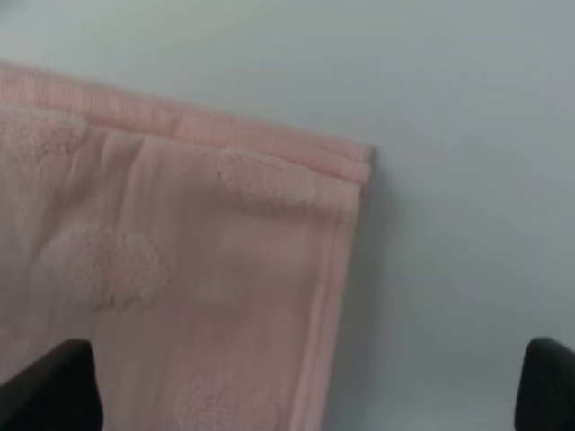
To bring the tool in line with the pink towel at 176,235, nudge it left.
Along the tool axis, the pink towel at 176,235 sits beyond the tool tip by 8.7 cm.
